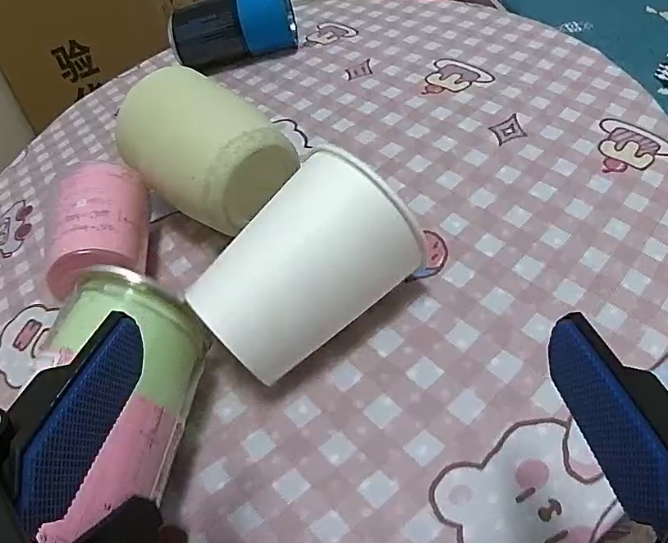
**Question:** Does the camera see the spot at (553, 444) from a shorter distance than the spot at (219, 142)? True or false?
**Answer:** True

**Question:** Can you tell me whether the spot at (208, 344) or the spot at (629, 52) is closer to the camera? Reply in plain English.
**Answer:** That would be the spot at (208, 344).

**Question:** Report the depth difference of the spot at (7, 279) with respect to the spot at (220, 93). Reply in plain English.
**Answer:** Approximately 41 mm.

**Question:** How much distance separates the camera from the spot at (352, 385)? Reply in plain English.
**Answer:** About 215 mm.

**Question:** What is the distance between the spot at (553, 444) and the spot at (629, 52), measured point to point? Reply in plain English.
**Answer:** I get 914 mm.

